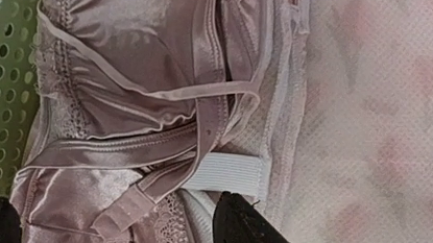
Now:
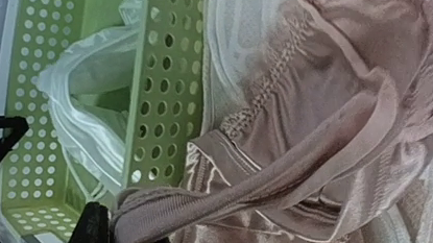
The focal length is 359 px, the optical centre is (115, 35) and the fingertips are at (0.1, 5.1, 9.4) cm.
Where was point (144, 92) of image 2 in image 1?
out of view
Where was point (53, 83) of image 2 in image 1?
out of view
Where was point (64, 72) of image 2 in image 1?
out of view
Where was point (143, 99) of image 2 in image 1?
out of view
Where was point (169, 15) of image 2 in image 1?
[11, 5]
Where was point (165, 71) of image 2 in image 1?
[1, 58]
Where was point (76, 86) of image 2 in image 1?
out of view
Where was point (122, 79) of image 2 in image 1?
out of view
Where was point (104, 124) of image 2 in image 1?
out of view
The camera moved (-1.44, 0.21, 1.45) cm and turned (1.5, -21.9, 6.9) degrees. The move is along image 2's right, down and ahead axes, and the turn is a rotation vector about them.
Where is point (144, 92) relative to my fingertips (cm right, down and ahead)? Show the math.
In image 1: out of view, so can't triangulate
Depth ~ 21.6 cm
Right of the camera = (x - centre x) * depth / focal length = (144 - 115) * 21.6 / 359 = 1.7 cm
Down from the camera = (y - centre y) * depth / focal length = (92 - 35) * 21.6 / 359 = 3.4 cm
From the fingertips = (right, down, depth) - fingertips = (1.7, 3.4, 21.6) - (0.1, 5.1, 9.4) = (1.6, -1.7, 12.2) cm
Is that point where the fingertips would close? no
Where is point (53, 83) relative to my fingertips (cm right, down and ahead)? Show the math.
In image 1: out of view, so can't triangulate
Depth ~ 23.5 cm
Right of the camera = (x - centre x) * depth / focal length = (53 - 115) * 23.5 / 359 = -4.1 cm
Down from the camera = (y - centre y) * depth / focal length = (83 - 35) * 23.5 / 359 = 3.1 cm
From the fingertips = (right, down, depth) - fingertips = (-4.1, 3.1, 23.5) - (0.1, 5.1, 9.4) = (-4.2, -2.0, 14.1) cm
Is that point where the fingertips would close? no
